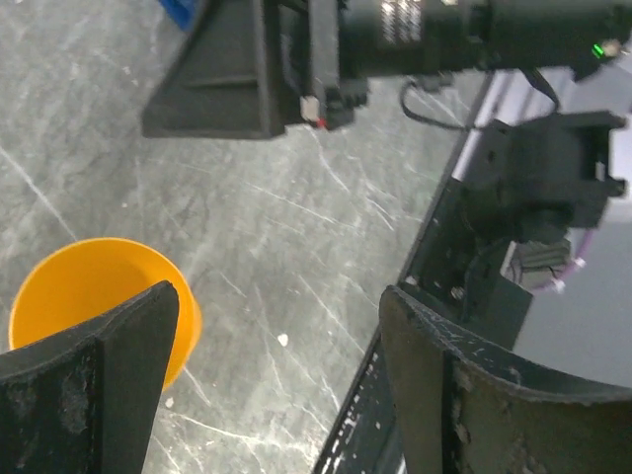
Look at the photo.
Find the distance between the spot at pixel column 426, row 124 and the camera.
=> 0.442 m.
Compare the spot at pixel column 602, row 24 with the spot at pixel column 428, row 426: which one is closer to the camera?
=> The spot at pixel column 428, row 426.
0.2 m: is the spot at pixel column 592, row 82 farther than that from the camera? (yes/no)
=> Yes.
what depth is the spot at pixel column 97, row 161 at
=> 0.365 m.
